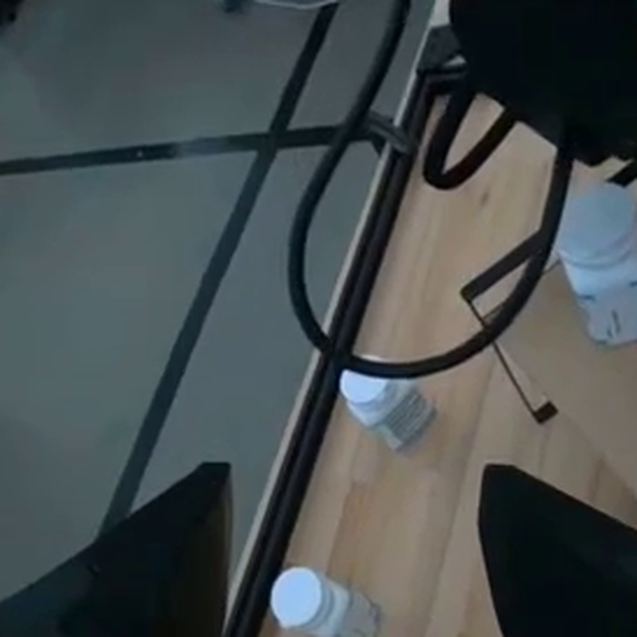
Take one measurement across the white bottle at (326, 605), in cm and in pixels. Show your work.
Real size ≈ 3.7 cm
Edges: (316, 636), (334, 581)
Apparent size = √((334 - 316)² + (636 - 581)²) = 58 px
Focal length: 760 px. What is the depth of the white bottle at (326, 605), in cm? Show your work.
Depth = focal length × real size / apparent size = 760 × 3.7 / 58 = 48.5 cm
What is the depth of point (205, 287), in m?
2.127
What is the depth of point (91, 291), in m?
2.377
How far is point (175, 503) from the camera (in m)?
0.090
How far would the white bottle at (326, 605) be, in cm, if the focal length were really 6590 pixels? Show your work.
Depth = focal length × real size / apparent size = 6590 × 3.7 / 58 = 420.4 cm
